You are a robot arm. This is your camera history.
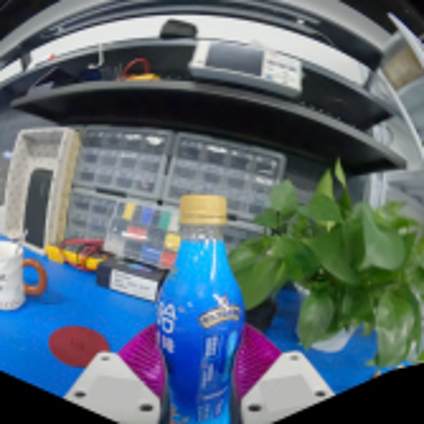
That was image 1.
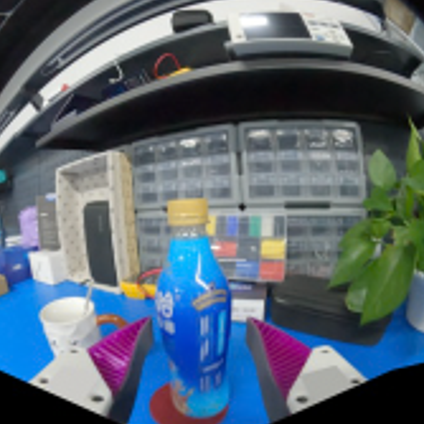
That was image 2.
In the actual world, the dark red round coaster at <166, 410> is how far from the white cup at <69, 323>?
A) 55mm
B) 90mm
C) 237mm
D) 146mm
D
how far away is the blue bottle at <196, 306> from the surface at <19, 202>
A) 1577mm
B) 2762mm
A
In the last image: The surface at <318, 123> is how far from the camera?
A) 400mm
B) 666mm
A
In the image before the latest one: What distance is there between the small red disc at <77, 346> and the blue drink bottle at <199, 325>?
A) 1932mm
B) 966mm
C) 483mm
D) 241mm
D
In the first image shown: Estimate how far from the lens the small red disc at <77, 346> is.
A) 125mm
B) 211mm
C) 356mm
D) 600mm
B
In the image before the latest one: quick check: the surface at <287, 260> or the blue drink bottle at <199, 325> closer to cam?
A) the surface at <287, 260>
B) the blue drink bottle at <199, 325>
B
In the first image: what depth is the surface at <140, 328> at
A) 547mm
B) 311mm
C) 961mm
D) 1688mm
B
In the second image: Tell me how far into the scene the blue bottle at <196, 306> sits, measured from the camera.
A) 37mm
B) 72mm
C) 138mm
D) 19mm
C
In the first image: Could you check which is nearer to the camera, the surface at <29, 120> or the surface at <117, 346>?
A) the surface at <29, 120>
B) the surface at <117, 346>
B
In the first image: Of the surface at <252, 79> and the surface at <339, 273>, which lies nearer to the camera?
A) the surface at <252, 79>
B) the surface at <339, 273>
B
